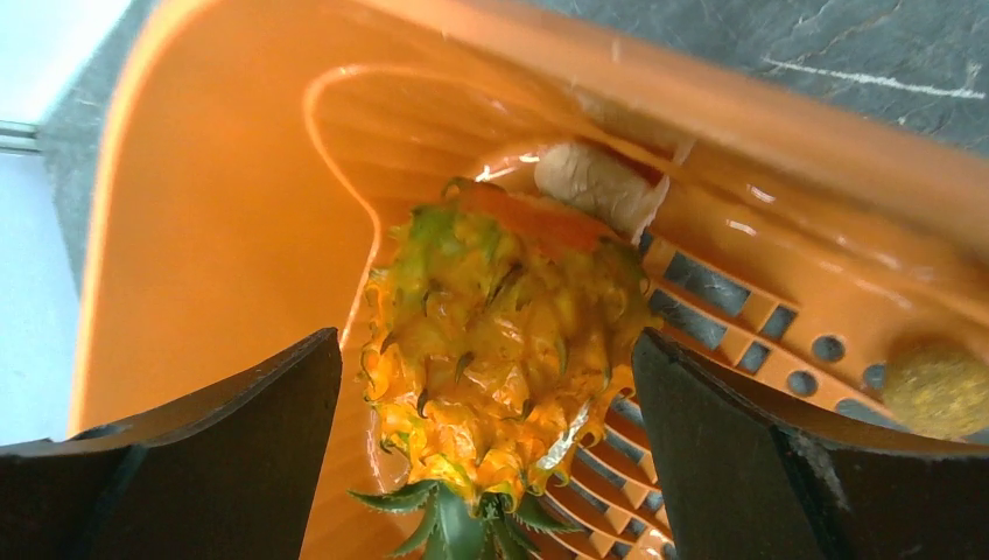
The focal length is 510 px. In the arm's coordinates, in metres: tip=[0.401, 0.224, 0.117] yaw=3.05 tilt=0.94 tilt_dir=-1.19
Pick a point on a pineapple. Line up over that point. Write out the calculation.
Pineapple: at (502, 362)
Where the gripper would land: (495, 335)
Error right in the picture ~ 0.003 m
Error up in the picture ~ -0.009 m
Picture right, in the arm's axes = (cos(yaw), sin(yaw)) = (cos(3.05), sin(3.05)) = (-0.996, 0.091)
Picture up, in the arm's axes = (-sin(yaw), cos(yaw)) = (-0.091, -0.996)
Move = error right * picture right + error up * picture up = 0.003 * (-0.996, 0.091) + (-0.009) * (-0.091, -0.996) = (-0.002, 0.009) m
Goal = tip + move = (0.401, 0.224) + (-0.002, 0.009) = (0.399, 0.233) m
Length of the move = sqrt((-0.002)**2 + 0.009**2) = 0.009 m
Lined up before the move (within 0.02 m)? 0.009 < 0.02, so yes
